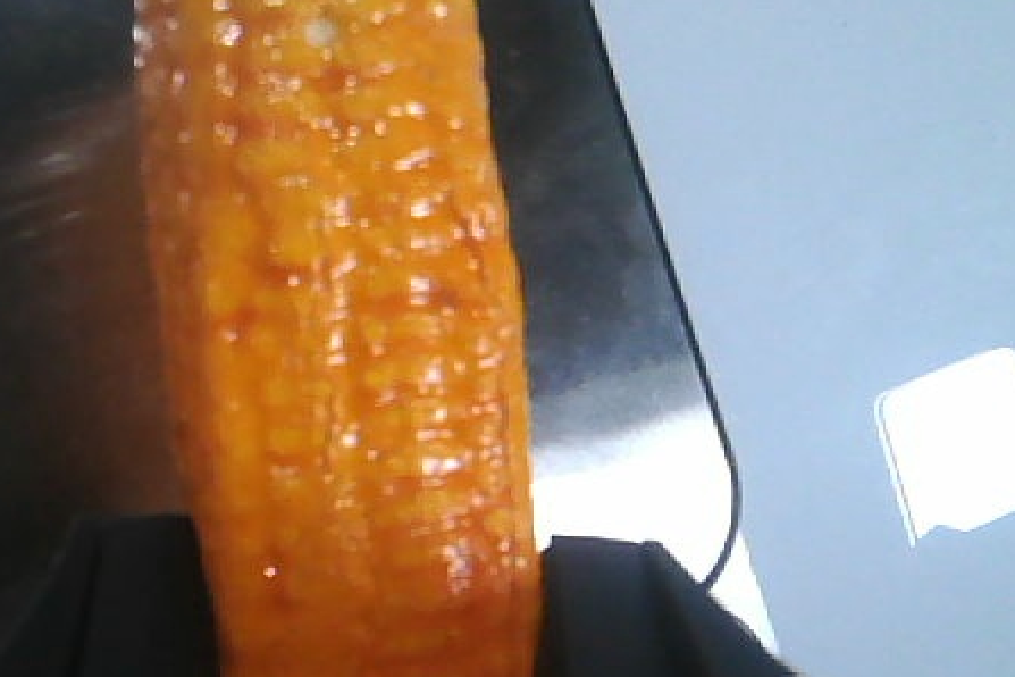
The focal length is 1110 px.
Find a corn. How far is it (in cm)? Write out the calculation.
Pixel: (337, 264)
Edge pixels: (169, 356), (521, 320)
Apparent size = √((521 - 169)² + (356 - 320)²) = 354 px
Actual size ≈ 3.2 cm
Distance from the camera = focal length · actual size / apparent size = 1110 · 3.2 / 354 = 10.0 cm
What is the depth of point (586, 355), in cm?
19.0
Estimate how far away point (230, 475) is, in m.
0.10
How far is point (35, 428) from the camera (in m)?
0.16
